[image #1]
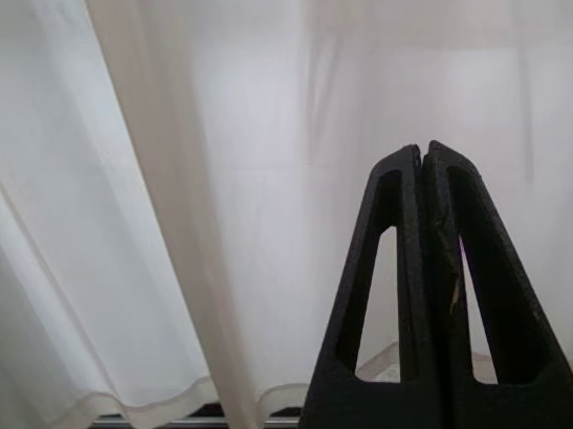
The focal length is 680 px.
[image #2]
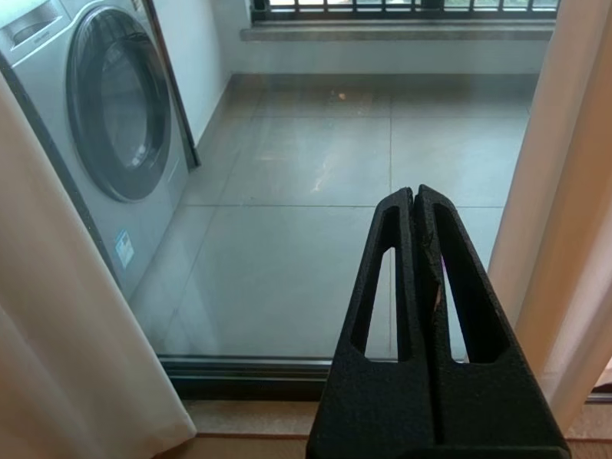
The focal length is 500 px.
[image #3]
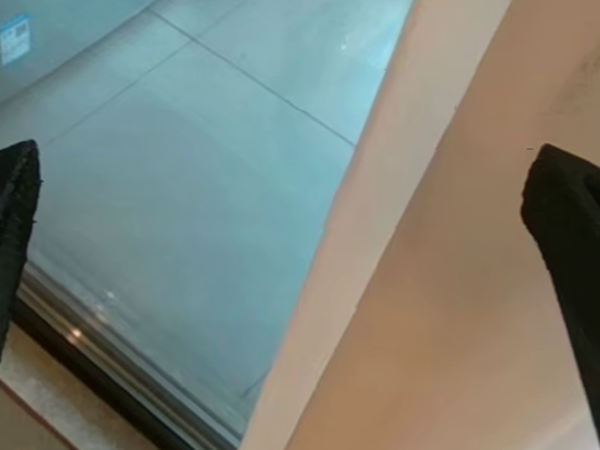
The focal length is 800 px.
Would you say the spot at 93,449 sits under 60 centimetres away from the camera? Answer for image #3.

no

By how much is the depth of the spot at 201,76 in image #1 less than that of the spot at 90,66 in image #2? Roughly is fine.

49 centimetres

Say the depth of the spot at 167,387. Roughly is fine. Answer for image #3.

113 centimetres

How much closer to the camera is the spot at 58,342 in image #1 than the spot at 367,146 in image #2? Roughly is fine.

76 centimetres

